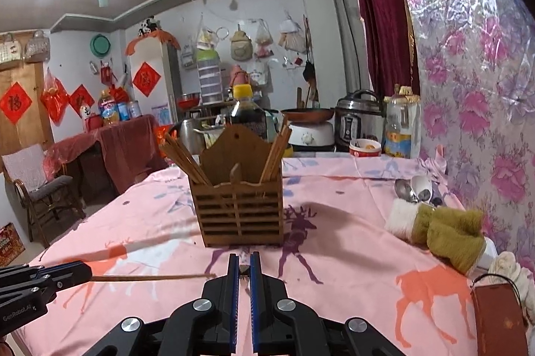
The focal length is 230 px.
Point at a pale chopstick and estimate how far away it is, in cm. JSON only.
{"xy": [111, 278], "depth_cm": 33.3}
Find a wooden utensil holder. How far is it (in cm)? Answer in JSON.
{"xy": [241, 213], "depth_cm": 36.8}
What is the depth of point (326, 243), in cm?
35.9
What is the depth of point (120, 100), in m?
2.47
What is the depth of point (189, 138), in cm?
112.7
